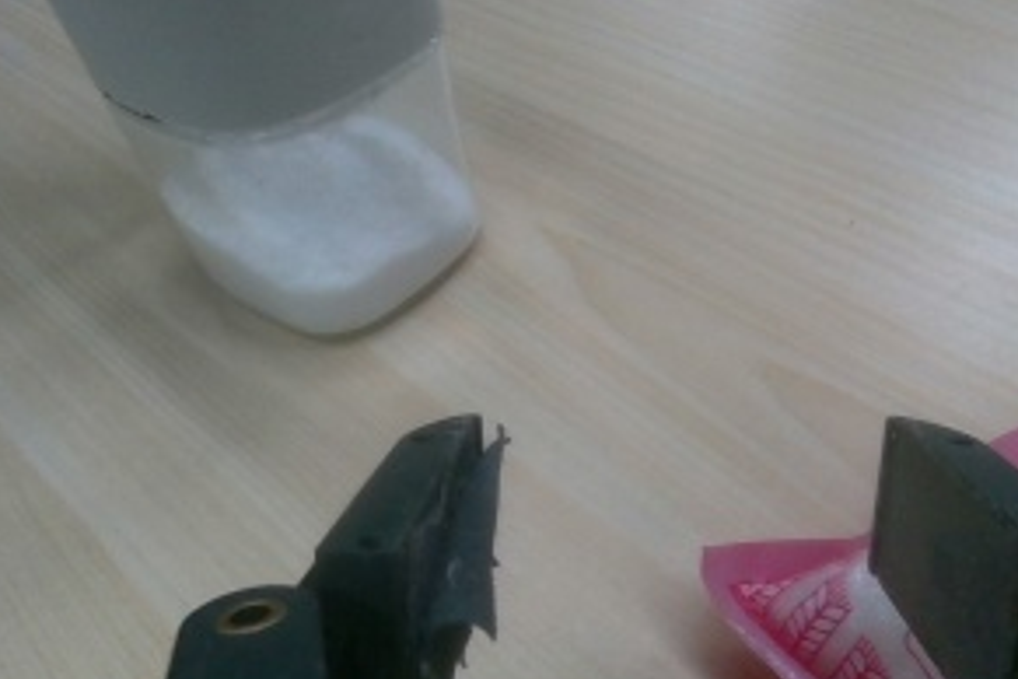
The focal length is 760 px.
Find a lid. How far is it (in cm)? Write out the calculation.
Position in the image: (208, 61)
Endpoints: (85, 63), (404, 63)
Size in the image = 404 - 85 = 319 px
Real size ≈ 6.9 cm
Distance = focal length · real size / size in the image = 760 · 6.9 / 319 = 16.4 cm
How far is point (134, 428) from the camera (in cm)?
19.9
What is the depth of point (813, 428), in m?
0.194
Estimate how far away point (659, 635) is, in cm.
16.2
